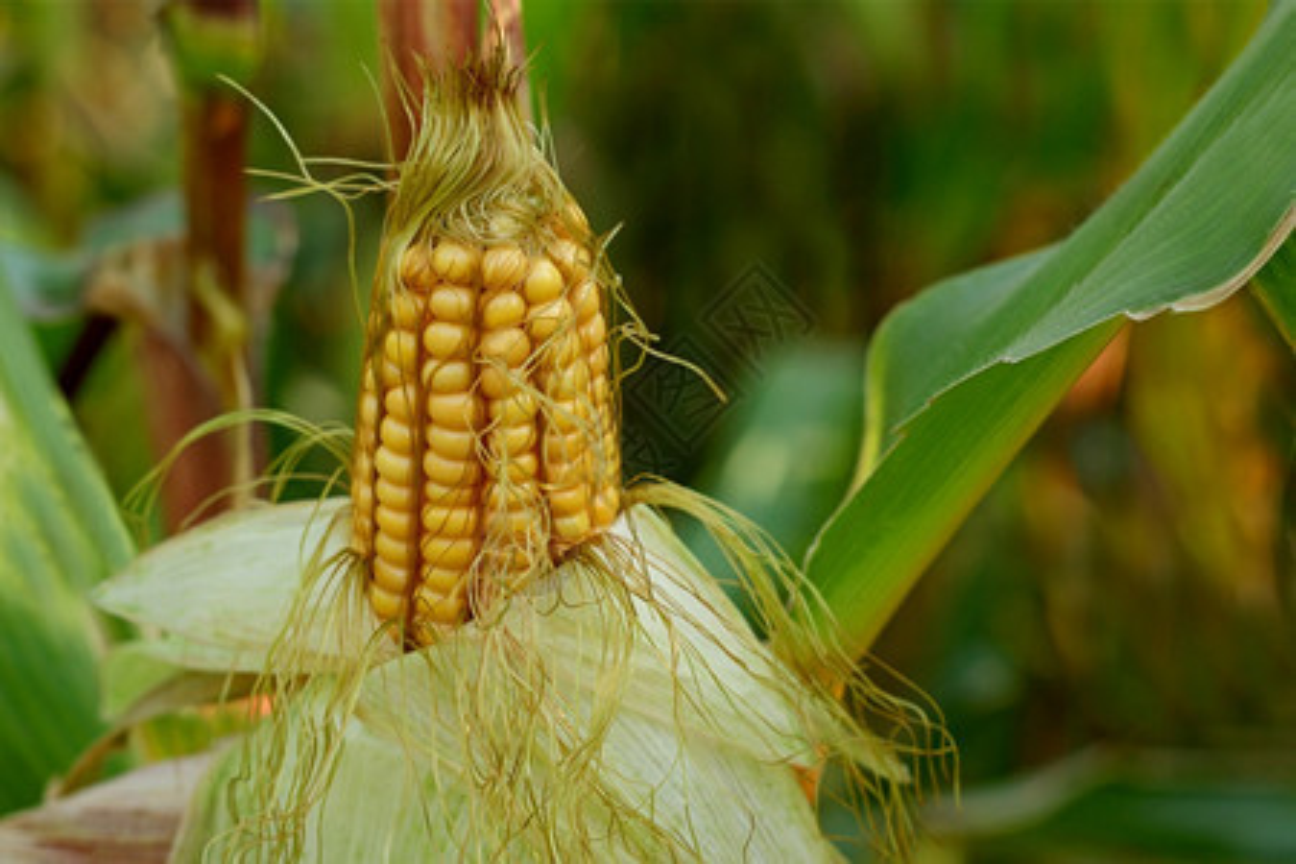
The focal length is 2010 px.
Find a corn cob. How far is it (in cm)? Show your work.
Location: (479, 427)
Endpoints: (427, 640), (525, 237)
Apparent size = sqrt((525 - 427)^2 + (640 - 237)^2) = 415 px
Actual size: about 7.8 cm
Depth = focal length * actual size / apparent size = 2010 * 7.8 / 415 = 37.8 cm
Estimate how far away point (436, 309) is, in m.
0.37
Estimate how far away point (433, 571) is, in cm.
38.5
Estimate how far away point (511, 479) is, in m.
0.38
